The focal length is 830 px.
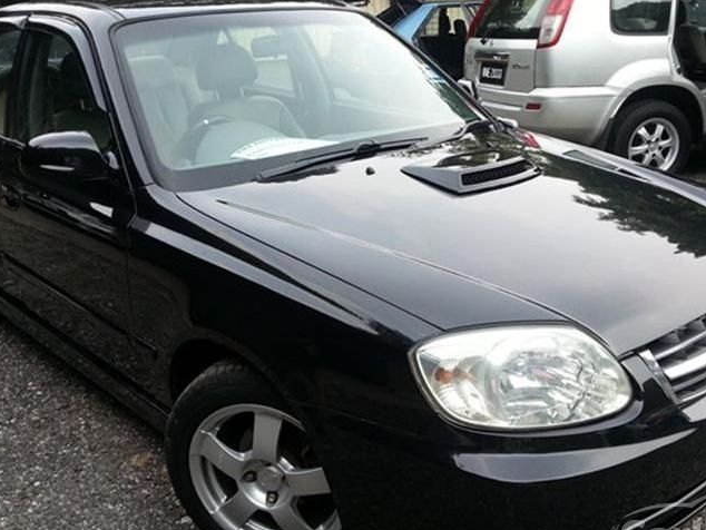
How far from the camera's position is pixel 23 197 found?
3.26m

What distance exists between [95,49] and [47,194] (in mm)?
562

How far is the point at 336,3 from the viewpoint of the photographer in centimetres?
369

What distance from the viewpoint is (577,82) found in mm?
6136

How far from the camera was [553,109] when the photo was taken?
611 cm

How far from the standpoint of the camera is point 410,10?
9822mm

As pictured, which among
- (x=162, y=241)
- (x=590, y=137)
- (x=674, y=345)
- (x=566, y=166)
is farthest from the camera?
(x=590, y=137)

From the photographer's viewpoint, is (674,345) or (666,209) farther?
(666,209)

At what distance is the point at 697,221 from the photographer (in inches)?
100

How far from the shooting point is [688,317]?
6.70ft

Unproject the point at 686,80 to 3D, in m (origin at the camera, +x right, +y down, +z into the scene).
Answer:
(2.56, -1.41, 6.38)

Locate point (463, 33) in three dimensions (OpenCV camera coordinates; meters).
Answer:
(1.29, -2.69, 9.75)

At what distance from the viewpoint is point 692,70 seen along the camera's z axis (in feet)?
22.7

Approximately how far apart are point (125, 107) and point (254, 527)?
1406mm

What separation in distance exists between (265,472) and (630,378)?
1043 millimetres

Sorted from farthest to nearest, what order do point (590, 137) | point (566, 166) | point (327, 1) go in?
point (590, 137), point (327, 1), point (566, 166)

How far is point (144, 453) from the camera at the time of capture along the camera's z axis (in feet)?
10.2

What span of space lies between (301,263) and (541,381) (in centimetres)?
69

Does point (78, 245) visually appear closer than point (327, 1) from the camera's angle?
Yes

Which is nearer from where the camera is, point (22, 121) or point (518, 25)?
point (22, 121)

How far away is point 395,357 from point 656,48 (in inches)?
207

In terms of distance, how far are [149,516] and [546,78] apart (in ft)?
15.0

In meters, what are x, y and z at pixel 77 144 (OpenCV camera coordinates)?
(-0.89, -0.39, 2.70)
